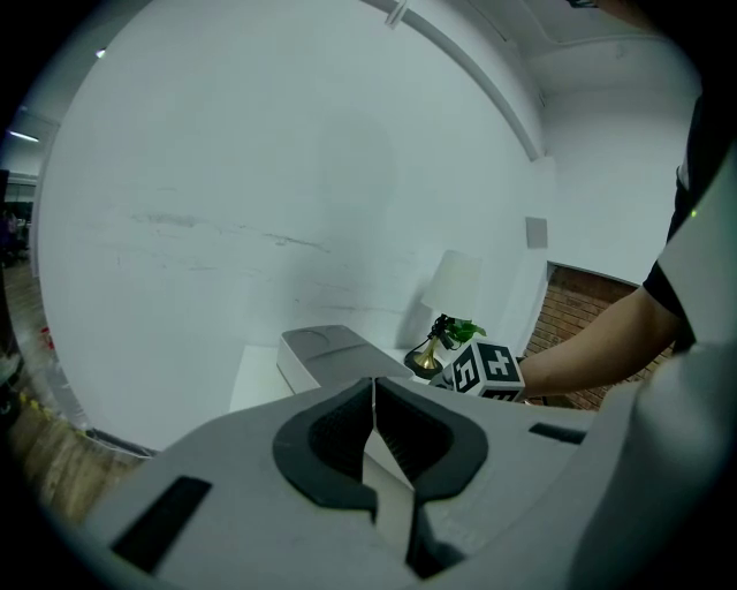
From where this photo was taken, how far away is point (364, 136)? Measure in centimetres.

About 38.0 centimetres.

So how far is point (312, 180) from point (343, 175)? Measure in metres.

About 0.082 metres.

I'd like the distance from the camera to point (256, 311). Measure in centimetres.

About 39.7 centimetres.

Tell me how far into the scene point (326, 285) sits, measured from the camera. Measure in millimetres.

About 462 millimetres.

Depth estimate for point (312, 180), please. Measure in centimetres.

About 36.9 centimetres.

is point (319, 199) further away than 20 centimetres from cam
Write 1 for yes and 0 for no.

1

